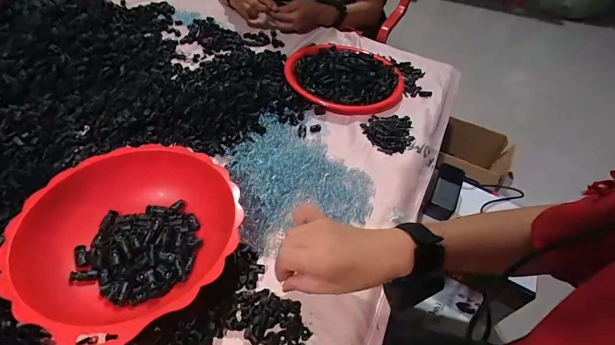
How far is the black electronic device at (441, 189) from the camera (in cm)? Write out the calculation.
Edges: (452, 165), (435, 219)
Real size ≈ 13.0 cm
Apparent size = sqrt((452 - 435)^2 + (219 - 165)^2) = 57 px
Focal length ≈ 330 px
Distance = focal length * real size / apparent size = 330 * 13.0 / 57 = 75.3 cm
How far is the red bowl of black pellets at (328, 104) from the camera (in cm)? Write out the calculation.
Edges: (283, 70), (404, 90)
Real size ≈ 28.0 cm
Apparent size = sqrt((404 - 283)^2 + (90 - 70)^2) = 123 px
Distance = focal length * real size / apparent size = 330 * 28.0 / 123 = 75.1 cm
